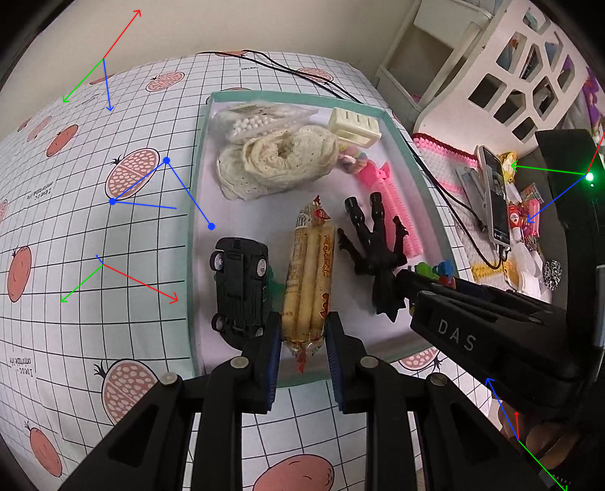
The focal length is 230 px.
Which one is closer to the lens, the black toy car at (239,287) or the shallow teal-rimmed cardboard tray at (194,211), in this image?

Between the black toy car at (239,287) and the shallow teal-rimmed cardboard tray at (194,211), the one that comes first in depth is the black toy car.

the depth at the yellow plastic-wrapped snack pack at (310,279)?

The picture puts the yellow plastic-wrapped snack pack at (310,279) at a depth of 12.6 cm.

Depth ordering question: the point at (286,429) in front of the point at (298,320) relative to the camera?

No.

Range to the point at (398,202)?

The point at (398,202) sits 21.0 cm from the camera.

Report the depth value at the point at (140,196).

From the viewpoint of this photo, the point at (140,196) is 17.9 cm away.

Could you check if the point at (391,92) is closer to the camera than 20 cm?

No.

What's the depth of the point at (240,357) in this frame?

In camera coordinates, the point at (240,357) has a depth of 8.2 cm.

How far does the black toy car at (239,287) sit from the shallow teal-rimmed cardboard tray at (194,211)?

The real-world distance between the shallow teal-rimmed cardboard tray at (194,211) and the black toy car at (239,287) is approximately 8.2 cm.

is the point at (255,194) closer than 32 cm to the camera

Yes.

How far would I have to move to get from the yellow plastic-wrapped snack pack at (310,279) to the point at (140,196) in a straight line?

distance from the yellow plastic-wrapped snack pack at (310,279) to the point at (140,196) is roughly 18.3 cm

